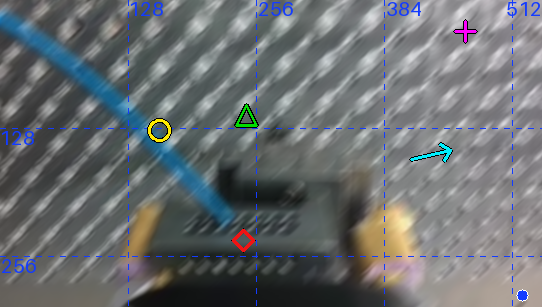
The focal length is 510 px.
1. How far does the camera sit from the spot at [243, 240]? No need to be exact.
Approx. 117 mm.
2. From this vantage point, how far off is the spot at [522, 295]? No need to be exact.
Approx. 315 mm.
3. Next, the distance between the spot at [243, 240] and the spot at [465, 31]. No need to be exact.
Approx. 172 mm.
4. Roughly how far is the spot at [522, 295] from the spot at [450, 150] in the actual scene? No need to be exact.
Approx. 117 mm.
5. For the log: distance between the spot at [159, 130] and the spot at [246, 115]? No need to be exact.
Approx. 47 mm.
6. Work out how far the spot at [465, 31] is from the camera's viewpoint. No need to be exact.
Approx. 236 mm.
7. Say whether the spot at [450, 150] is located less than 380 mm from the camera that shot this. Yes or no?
Yes.
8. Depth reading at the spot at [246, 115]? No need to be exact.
Approx. 259 mm.
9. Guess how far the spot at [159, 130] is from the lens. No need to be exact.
Approx. 265 mm.
